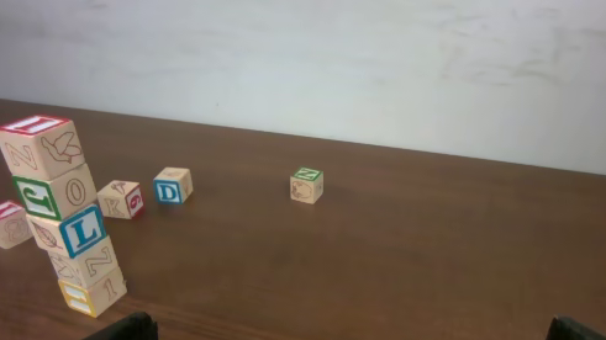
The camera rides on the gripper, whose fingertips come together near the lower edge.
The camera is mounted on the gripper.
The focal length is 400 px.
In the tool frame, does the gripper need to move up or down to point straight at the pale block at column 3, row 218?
down
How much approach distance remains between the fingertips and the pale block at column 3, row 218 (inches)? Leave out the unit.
9.6
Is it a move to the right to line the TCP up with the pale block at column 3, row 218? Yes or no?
no
